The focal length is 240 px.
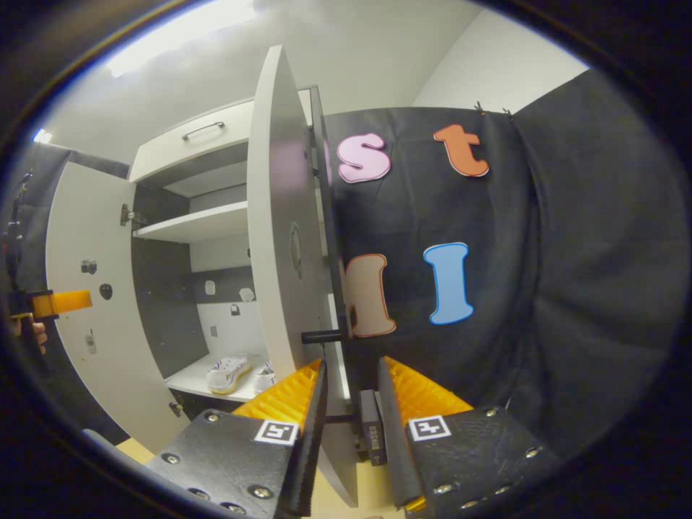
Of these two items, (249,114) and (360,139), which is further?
(360,139)

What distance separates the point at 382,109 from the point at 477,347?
113.4 centimetres

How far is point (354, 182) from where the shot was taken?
2.443 feet

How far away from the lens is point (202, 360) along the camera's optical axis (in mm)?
596

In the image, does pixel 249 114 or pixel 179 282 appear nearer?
pixel 249 114

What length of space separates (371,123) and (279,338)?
93.1cm

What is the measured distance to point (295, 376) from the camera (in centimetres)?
11.4

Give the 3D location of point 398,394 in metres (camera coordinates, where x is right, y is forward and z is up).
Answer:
(0.025, 0.092, -0.074)

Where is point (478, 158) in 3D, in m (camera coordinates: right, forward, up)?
(0.483, 0.672, 0.425)

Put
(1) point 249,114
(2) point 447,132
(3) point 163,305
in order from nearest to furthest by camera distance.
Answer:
(1) point 249,114, (3) point 163,305, (2) point 447,132

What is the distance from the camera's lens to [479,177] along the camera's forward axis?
0.673 metres

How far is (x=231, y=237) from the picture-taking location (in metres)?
0.674

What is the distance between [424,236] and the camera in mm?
709

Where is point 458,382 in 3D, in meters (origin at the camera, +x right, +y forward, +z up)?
(0.439, 0.708, -0.543)

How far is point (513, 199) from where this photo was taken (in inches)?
25.47

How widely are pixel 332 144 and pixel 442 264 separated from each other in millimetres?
627

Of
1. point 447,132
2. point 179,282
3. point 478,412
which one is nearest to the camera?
point 478,412

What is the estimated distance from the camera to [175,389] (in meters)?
0.411

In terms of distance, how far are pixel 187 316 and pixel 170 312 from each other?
3.39 inches

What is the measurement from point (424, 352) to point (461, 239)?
453 millimetres

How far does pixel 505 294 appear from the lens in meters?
0.665

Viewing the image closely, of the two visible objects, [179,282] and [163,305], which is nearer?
[163,305]

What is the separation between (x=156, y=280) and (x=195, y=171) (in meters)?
0.355
